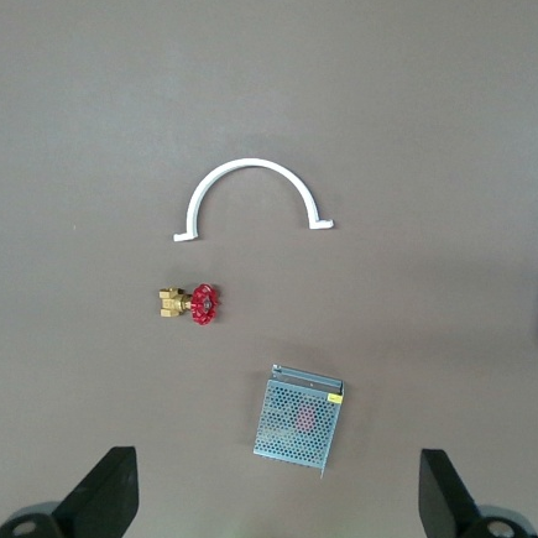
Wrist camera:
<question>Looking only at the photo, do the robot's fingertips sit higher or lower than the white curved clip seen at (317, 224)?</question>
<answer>lower</answer>
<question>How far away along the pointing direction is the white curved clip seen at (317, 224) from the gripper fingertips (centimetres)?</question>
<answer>43.2 cm</answer>
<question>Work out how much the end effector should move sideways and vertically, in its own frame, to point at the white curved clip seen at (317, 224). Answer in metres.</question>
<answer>right 0.020 m, up 0.110 m</answer>
